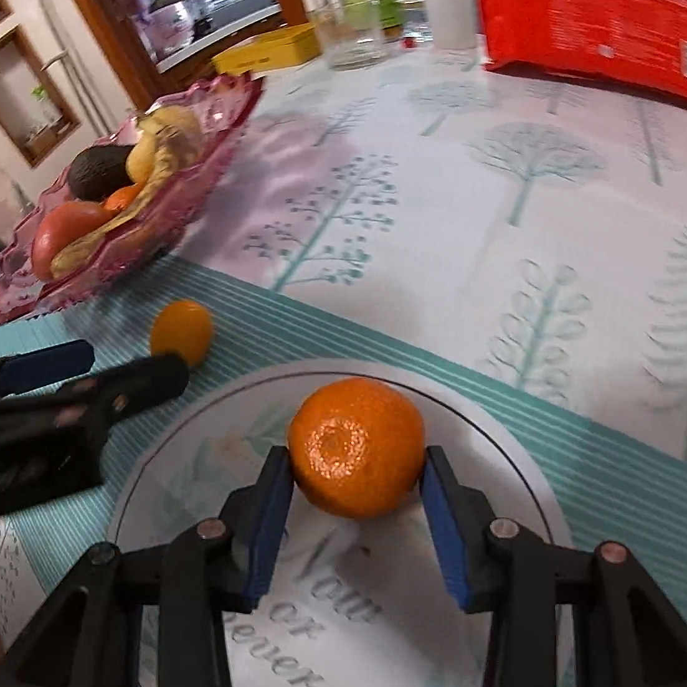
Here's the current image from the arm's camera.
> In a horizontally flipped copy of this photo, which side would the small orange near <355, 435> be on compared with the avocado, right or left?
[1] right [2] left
2
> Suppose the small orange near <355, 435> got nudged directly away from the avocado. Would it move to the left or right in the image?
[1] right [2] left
1
